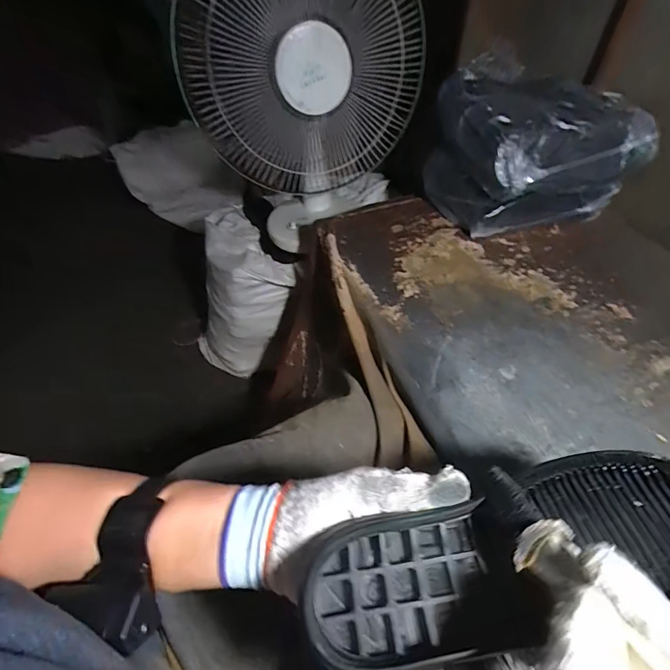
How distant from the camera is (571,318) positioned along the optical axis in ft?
1.86

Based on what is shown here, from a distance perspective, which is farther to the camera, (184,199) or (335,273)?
(184,199)

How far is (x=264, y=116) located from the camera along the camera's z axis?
2.208 feet

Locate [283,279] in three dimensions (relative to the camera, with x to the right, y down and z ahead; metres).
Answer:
(-0.118, -0.128, 0.879)

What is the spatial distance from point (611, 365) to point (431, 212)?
16.36 inches

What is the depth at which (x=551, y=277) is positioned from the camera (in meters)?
0.62

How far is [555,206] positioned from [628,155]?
0.416 ft

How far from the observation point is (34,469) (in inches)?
11.43

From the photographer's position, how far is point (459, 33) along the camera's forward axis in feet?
2.12

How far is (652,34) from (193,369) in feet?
4.19

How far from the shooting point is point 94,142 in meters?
2.20

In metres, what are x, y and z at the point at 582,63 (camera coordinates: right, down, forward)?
(0.456, -0.499, 0.693)

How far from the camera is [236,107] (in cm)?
65.4

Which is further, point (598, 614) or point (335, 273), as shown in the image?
point (335, 273)

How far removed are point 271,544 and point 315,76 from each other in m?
0.62

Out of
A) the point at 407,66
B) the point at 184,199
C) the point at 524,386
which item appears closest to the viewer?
the point at 524,386

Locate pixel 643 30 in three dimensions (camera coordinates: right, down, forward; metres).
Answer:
(0.518, -0.511, 0.630)

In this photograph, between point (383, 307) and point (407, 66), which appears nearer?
point (383, 307)

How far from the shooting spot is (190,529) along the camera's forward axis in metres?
0.27

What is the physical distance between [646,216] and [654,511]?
826mm

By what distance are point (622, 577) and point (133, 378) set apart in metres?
1.38

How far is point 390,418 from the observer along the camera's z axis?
50.1cm

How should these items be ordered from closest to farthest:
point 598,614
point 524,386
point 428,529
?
point 598,614, point 428,529, point 524,386
